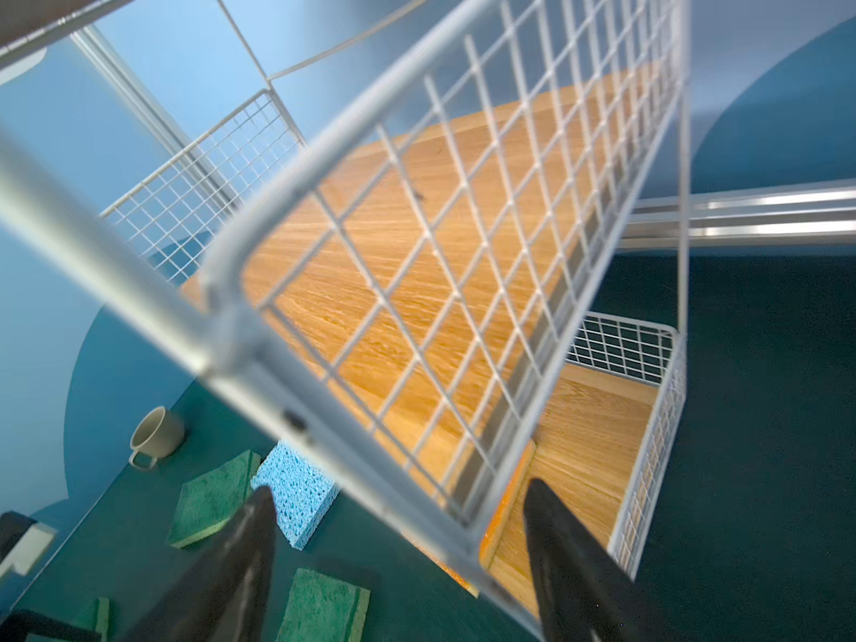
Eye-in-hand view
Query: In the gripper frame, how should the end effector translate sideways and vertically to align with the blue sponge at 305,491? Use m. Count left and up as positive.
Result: [+0.095, -0.262]
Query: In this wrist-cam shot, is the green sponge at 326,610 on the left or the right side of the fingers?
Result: left
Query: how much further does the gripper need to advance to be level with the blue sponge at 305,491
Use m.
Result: 0.205
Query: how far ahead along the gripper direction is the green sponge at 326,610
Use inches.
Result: 4.0
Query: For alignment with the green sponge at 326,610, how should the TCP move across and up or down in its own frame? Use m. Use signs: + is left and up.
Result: [+0.054, -0.262]
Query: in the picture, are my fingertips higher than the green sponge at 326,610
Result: yes
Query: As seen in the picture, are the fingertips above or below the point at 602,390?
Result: below
